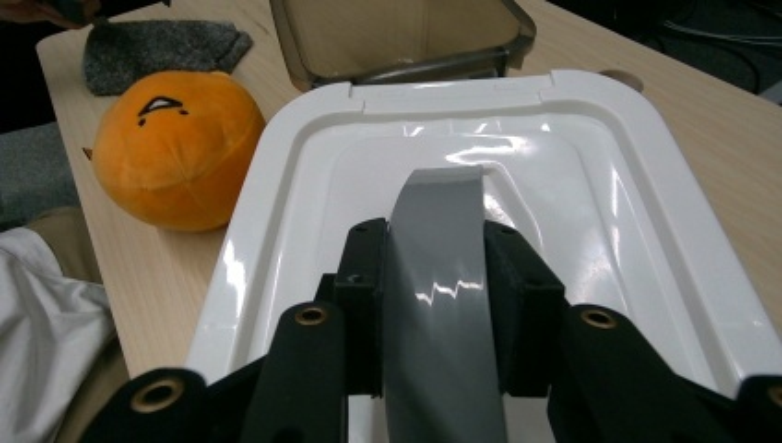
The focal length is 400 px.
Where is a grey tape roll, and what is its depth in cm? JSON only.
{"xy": [441, 384], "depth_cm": 7.4}
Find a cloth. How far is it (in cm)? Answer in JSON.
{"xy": [133, 50], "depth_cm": 44.7}
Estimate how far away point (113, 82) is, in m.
0.450
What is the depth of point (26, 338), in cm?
34.1
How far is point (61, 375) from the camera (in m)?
0.338
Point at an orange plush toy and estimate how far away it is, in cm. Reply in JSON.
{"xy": [183, 124], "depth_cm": 26.3}
